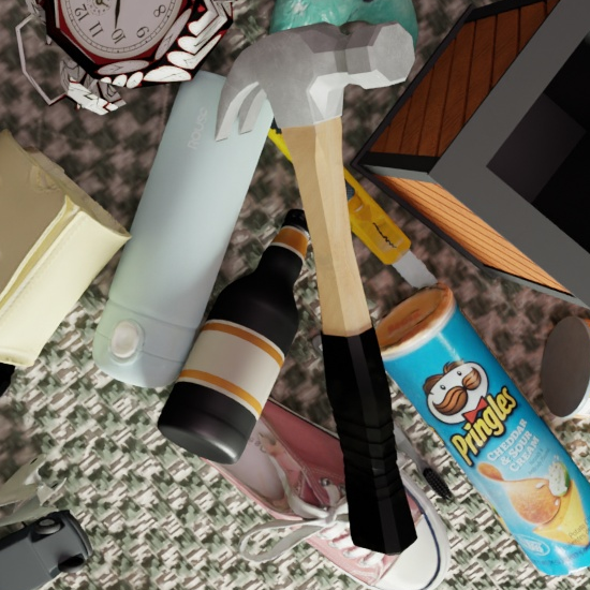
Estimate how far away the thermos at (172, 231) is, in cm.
65.6
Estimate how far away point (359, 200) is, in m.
0.693
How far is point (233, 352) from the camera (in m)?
0.633
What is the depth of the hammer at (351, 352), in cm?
59.7
